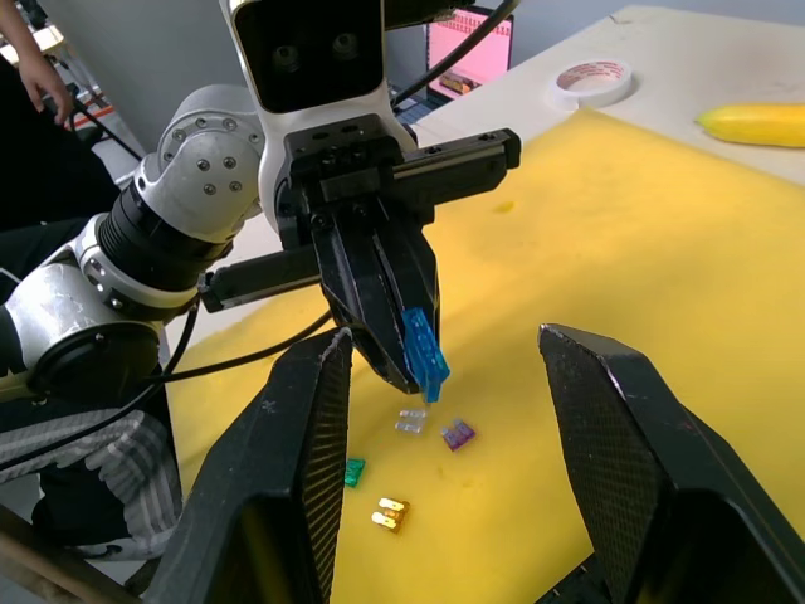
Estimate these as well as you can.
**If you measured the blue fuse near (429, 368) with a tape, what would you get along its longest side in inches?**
0.8

